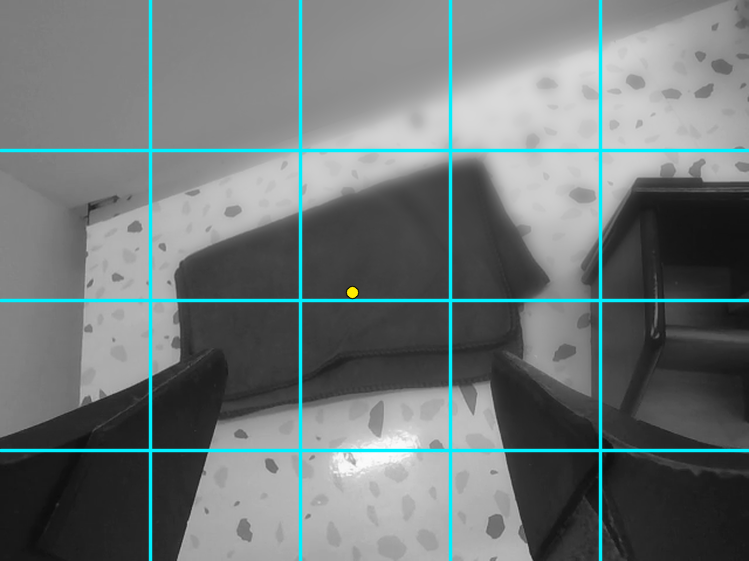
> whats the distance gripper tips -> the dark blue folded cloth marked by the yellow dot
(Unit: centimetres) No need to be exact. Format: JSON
{"estimate_cm": 24}
